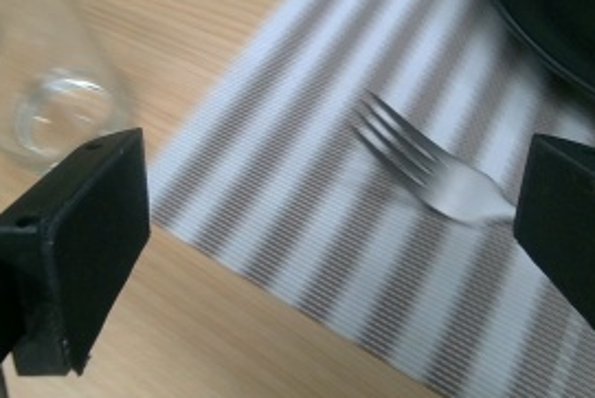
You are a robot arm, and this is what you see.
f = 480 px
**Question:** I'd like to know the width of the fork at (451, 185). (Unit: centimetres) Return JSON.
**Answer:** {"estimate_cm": 2.1}

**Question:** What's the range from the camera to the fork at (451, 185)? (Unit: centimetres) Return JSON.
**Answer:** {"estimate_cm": 18.2}

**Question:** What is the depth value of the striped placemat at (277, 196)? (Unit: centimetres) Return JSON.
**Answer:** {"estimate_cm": 19.0}

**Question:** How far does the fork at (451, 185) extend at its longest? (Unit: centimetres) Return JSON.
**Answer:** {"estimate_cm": 6.8}

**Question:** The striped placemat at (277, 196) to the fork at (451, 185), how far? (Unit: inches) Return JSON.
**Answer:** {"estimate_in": 2.6}

